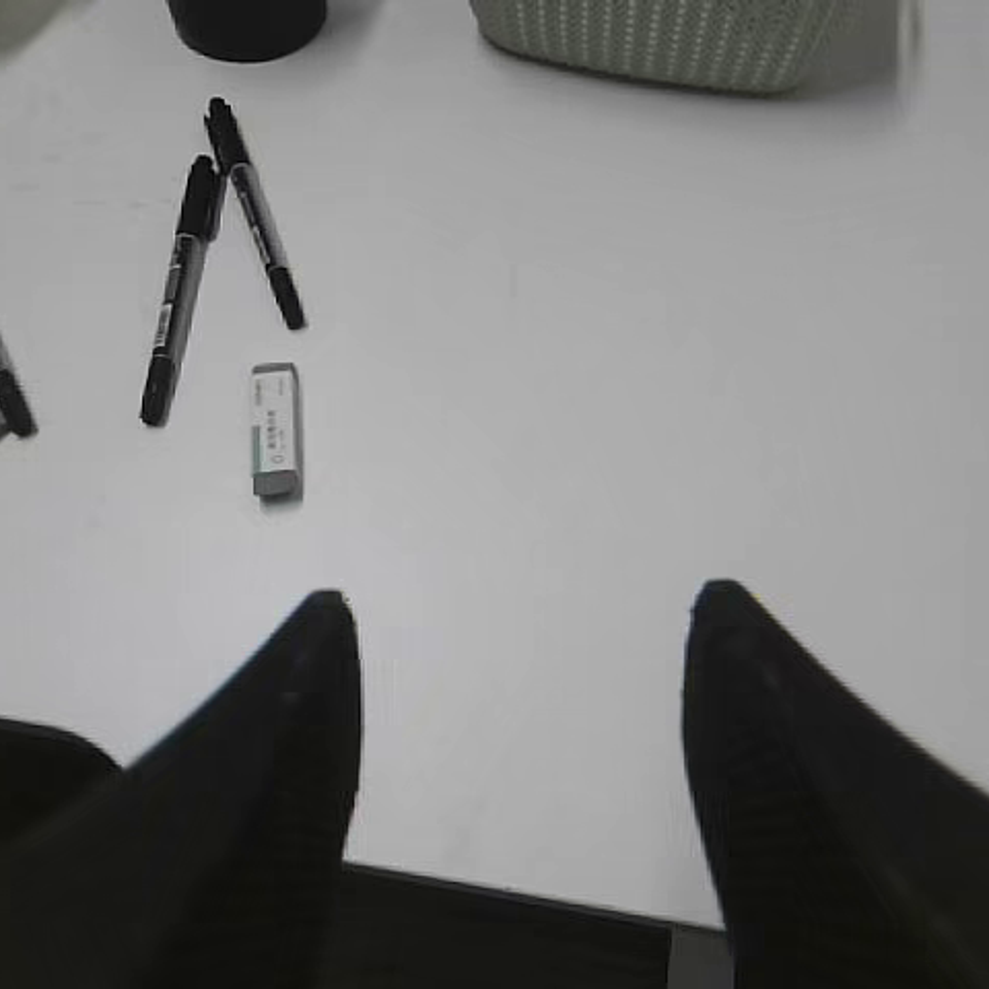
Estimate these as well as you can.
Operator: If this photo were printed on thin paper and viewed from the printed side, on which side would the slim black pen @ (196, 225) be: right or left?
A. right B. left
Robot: B.
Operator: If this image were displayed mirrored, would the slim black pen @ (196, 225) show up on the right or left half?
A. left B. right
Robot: B.
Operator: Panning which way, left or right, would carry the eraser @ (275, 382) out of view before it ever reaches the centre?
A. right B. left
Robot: A.
